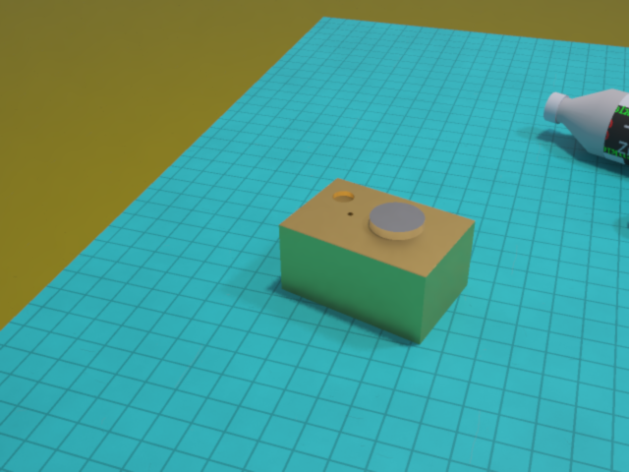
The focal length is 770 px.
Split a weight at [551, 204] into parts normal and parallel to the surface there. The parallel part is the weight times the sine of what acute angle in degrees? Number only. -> 0
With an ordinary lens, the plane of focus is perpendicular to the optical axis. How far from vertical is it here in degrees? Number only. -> 34
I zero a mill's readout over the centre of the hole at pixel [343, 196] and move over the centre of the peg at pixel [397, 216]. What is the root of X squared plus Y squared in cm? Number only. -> 5.5
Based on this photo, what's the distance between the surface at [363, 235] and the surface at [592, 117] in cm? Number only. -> 31.6
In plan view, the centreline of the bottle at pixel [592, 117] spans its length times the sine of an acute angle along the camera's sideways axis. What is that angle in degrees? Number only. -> 48
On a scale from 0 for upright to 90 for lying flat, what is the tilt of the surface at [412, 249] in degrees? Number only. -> 90
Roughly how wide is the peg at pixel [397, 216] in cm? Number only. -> 4.0
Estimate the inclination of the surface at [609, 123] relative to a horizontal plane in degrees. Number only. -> 64
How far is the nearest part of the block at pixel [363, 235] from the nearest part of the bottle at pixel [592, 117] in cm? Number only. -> 24.1
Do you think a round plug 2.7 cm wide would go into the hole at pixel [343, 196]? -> No
